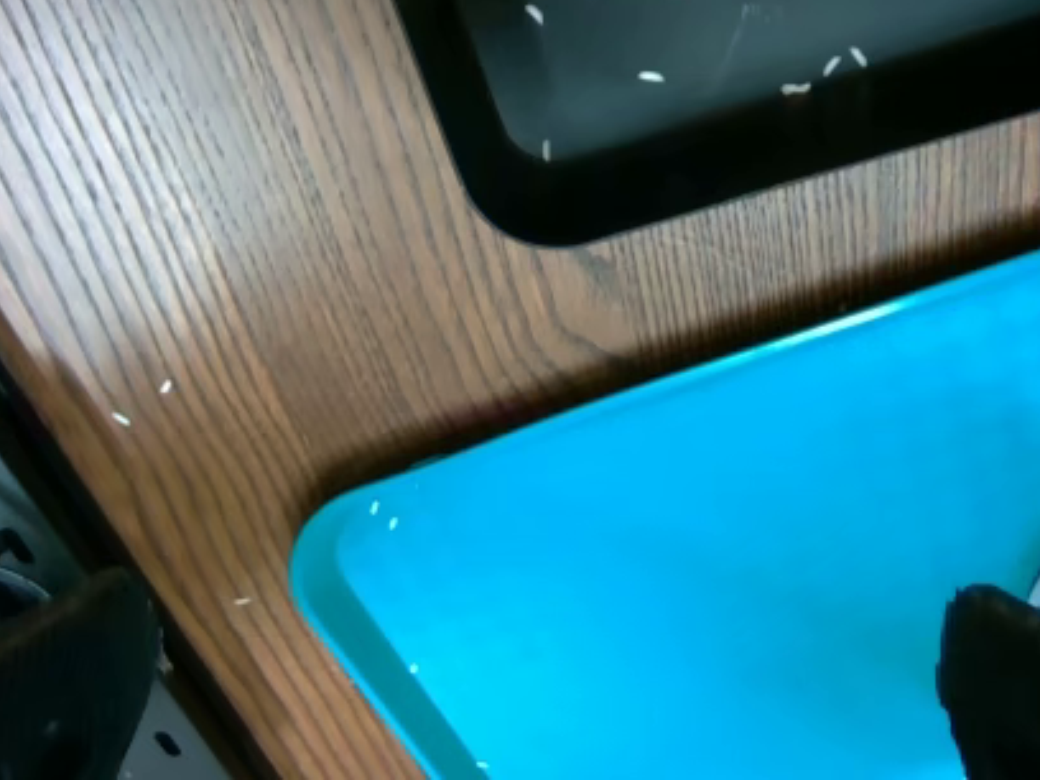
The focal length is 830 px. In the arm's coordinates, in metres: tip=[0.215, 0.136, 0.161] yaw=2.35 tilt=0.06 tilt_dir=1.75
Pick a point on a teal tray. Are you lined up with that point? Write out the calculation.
Teal tray: at (630, 597)
Where the gripper would land: (523, 176)
Offset right in the picture ≈ 0.042 m
Offset up in the picture ≈ -0.177 m
Picture right, in the arm's axes = (cos(yaw), sin(yaw)) = (cos(2.35), sin(2.35)) = (-0.703, 0.711)
Picture up, in the arm's axes = (-sin(yaw), cos(yaw)) = (-0.711, -0.703)
Move = offset right × picture right + offset up × picture up = 0.042 × (-0.703, 0.711) + (-0.177) × (-0.711, -0.703) = (0.096, 0.154) m
Target = tip + move = (0.215, 0.136) + (0.096, 0.154) = (0.311, 0.290) m
Length of the move = √(0.096² + 0.154²) = 0.181 m
Lined up (within 0.02 m)? 0.181 ≥ 0.02, so no
